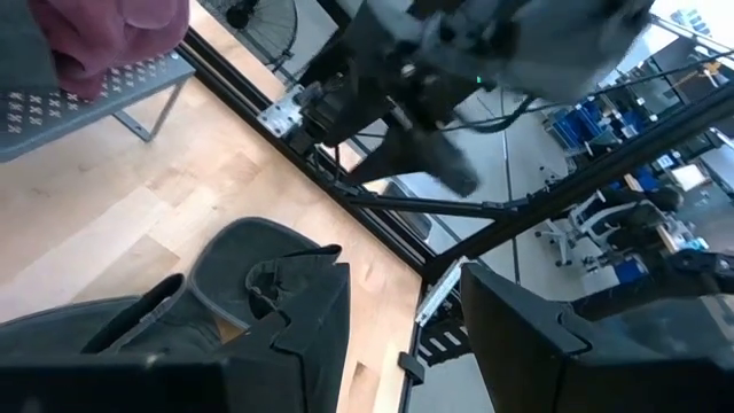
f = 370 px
> The grey cloth seen at 26,59 stays still: does the gripper need to go right to line up with it? (yes/no)
No.
> what side of the fabric seen at 106,33 is the gripper on, horizontally speaking, in this image?
Right.
